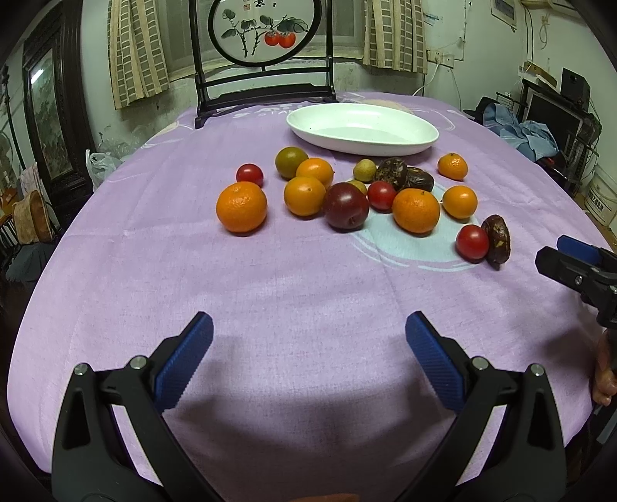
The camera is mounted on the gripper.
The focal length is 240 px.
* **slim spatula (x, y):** not in view
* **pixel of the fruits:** (344, 200)
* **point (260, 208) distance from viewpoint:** 19.2 centimeters
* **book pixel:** not in view
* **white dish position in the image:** (362, 129)
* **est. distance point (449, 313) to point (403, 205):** 9.5 centimeters
